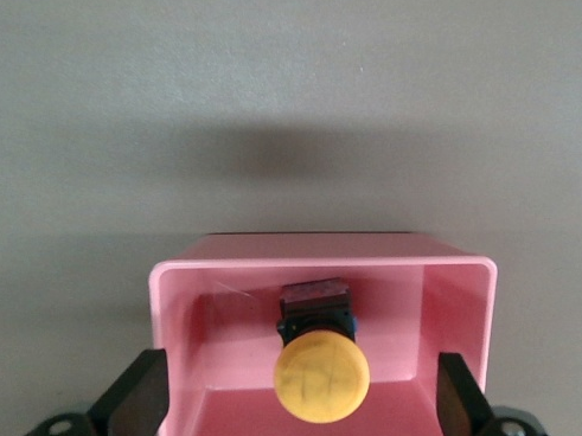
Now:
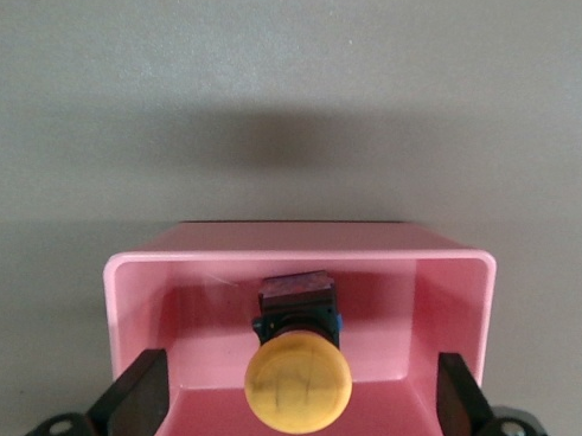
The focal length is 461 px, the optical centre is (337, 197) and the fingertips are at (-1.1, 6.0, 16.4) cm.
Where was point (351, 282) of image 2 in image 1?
[364, 288]
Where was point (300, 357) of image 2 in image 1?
[323, 352]
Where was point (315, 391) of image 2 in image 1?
[337, 383]
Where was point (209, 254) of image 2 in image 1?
[235, 262]
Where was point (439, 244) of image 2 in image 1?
[444, 252]
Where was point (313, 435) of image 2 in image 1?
[335, 426]
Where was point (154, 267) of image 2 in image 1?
[189, 274]
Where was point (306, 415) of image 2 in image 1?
[329, 405]
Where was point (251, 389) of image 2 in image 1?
[280, 382]
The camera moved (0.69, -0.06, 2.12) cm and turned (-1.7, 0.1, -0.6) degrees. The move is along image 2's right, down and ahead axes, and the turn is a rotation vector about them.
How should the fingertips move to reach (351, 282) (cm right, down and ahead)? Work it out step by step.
Same point in image 1: (364, 288)
Lens distortion: small
With the camera's turn undone = (364, 288) rotated by (1.7, -0.1, 0.6) degrees = (362, 274)
Parallax in x = 362 - 351 = 11 px
Pixels from centre = 362 - 337 = 25 px
Depth = (focal length · move right - pixels from centre · move ahead) / parallax = (461 · 0.69 - 25 · 2.12) / 11 = (318.09 - 53) / 11 = 265.09 / 11 = 24.1 cm
Right of the camera = (x - centre x) · depth / focal length = (351 - 337) · 24.1 / 461 = 0.7 cm
Down from the camera = (y - centre y) · depth / focal length = (282 - 197) · 24.1 / 461 = 4.4 cm
Offset = (right, down, depth) - fingertips = (0.7, 4.4, 24.1) - (-1.1, 6.0, 16.4) = (1.8, -1.6, 7.7) cm
Would closing now pinch that exact spot? no
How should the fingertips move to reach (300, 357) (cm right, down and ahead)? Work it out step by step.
Same point in image 1: (323, 352)
Lens distortion: small
With the camera's turn undone = (323, 352) rotated by (1.7, -0.1, 0.6) degrees = (321, 337)
Parallax in x = 321 - 300 = 21 px
Pixels from centre = 321 - 337 = -16 px
Depth = (focal length · move right - pixels from centre · move ahead) / parallax = (461 · 0.69 - (-16) · 2.12) / 21 = (318.09 - (-33.92)) / 21 = 352.01 / 21 = 16.8 cm
Right of the camera = (x - centre x) · depth / focal length = (300 - 337) · 16.8 / 461 = -1.3 cm
Down from the camera = (y - centre y) · depth / focal length = (357 - 197) · 16.8 / 461 = 5.8 cm
Offset = (right, down, depth) - fingertips = (-1.3, 5.8, 16.8) - (-1.1, 6.0, 16.4) = (-0.2, -0.2, 0.4) cm
Would closing now pinch that exact spot? yes
